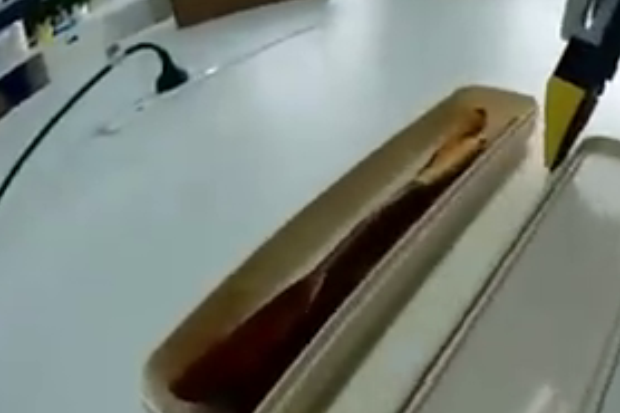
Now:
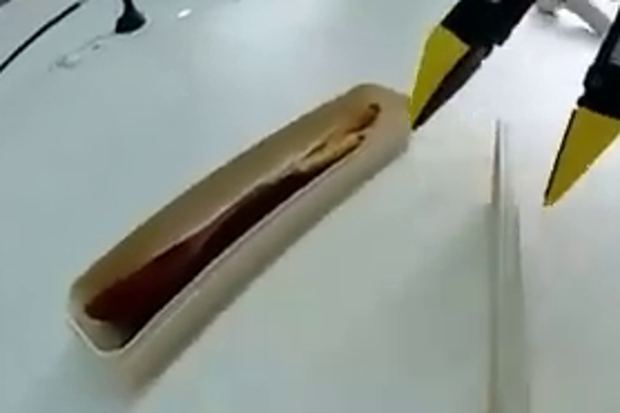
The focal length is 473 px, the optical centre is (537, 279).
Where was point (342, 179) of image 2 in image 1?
[472, 193]
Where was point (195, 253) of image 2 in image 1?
[312, 297]
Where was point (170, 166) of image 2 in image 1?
[253, 209]
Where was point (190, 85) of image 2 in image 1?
[256, 126]
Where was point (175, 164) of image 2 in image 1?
[258, 206]
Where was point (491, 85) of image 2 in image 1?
hidden
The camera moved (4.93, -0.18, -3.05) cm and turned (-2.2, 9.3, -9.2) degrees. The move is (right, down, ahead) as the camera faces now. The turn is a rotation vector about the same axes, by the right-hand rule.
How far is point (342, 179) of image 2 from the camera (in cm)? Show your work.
Same point in image 1: (472, 193)
Lens distortion: too large to triangulate
Depth ≈ 23.8 cm
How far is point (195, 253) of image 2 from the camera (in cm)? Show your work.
Same point in image 1: (312, 297)
Lens distortion: too large to triangulate
Depth ≈ 17.5 cm
